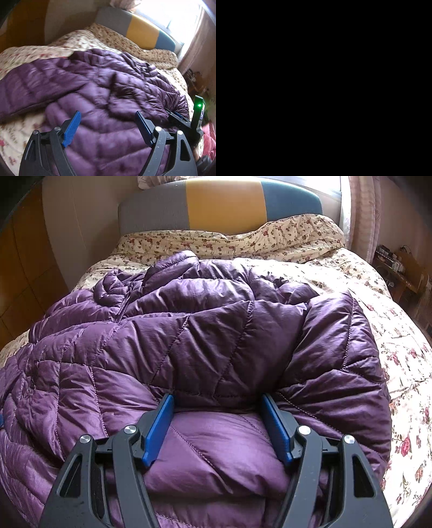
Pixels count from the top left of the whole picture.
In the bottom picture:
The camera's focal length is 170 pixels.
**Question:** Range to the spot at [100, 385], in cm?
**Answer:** 10.2 cm

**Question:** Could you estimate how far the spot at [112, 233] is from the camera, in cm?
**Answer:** 74.6 cm

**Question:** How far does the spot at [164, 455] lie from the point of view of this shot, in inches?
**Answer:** 2.8 in

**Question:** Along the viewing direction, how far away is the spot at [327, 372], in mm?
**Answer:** 90 mm

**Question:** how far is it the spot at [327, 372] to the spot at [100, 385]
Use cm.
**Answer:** 16.0 cm

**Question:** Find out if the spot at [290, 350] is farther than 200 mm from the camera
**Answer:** nope

